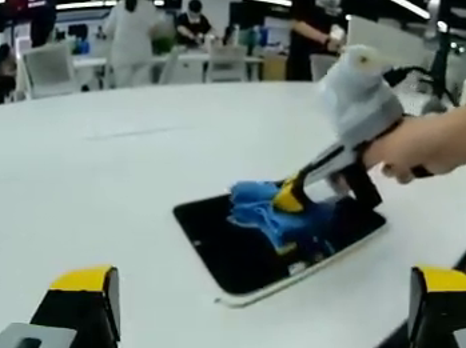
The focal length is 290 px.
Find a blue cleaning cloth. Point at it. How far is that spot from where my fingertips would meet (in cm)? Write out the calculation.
Where the fingertips would meet: pixel (252, 253), depth ≈ 12.4 cm
Blue cleaning cloth: pixel (251, 208), depth ≈ 32.6 cm
Forward = object depth − fingertip depth = 32.6 − 12.4 = 20.2 cm
Right of the fingertips ≈ -0.5 cm
Down from the fingertips ≈ 2.5 cm
Distance = √(forward² + right² + down²) = √(20.2² + (-0.5)² + 2.5²) = 20.4 cm
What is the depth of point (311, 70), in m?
1.743
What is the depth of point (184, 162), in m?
0.469
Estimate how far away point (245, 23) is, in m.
4.374
